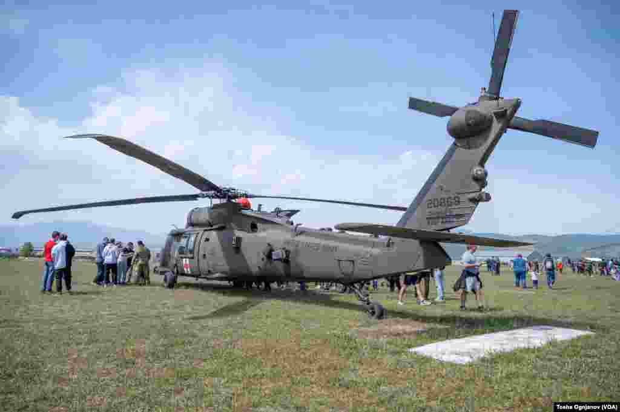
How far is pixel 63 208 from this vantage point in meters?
14.0

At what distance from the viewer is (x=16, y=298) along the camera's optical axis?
12.4 metres

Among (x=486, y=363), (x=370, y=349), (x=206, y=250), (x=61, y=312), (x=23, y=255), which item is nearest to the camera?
(x=486, y=363)

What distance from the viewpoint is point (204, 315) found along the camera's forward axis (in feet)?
34.0

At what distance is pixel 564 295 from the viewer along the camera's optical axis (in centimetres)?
1836

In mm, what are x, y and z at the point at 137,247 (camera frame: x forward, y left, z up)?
(18891, 8147, -1969)

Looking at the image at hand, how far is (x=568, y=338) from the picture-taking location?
24.0ft

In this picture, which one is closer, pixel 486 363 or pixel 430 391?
pixel 430 391

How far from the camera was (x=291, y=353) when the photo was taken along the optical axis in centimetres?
658

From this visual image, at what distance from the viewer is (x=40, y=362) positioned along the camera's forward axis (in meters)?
5.99

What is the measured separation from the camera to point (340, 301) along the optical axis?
13.8m

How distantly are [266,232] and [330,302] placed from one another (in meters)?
3.21

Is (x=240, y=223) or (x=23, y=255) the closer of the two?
(x=240, y=223)

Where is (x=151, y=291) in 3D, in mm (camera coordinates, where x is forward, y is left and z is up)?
(15492, 6119, -3323)

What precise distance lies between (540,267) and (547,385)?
6998 cm

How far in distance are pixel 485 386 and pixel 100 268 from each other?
1762cm

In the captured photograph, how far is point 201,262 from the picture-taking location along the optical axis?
15445mm

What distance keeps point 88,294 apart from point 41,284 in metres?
5.55

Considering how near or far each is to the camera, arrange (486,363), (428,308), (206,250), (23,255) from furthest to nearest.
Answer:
1. (23,255)
2. (206,250)
3. (428,308)
4. (486,363)

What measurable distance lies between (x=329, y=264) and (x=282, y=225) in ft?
8.86

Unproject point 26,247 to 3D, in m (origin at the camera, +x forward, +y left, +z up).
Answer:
(64.81, 45.77, -6.76)

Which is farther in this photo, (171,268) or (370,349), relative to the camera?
(171,268)

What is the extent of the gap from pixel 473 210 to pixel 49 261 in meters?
14.2
